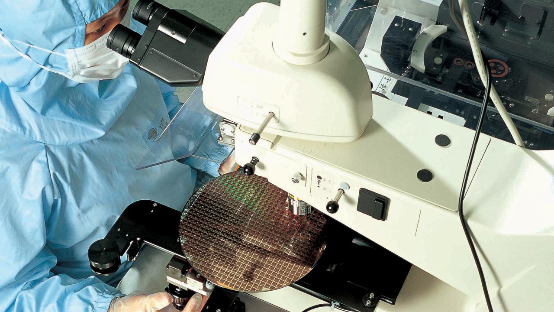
[request] Need to know the nearer one: the point at x=426, y=50 or the point at x=244, y=203.
[reply] the point at x=244, y=203
[request] The point at x=89, y=95 is further than the black rocker switch at x=373, y=204 by how much, in mm?
[reply] around 497 millimeters
[request] Could you tell me how far apart the black rocker switch at x=373, y=204 and the black eyepiece tube at x=123, y=40 really are, in mm?
[reply] around 391 millimeters
[request] Please estimate how far the point at x=426, y=50 lies from the point at x=244, y=203. Answer in mm.
[reply] around 592 millimeters
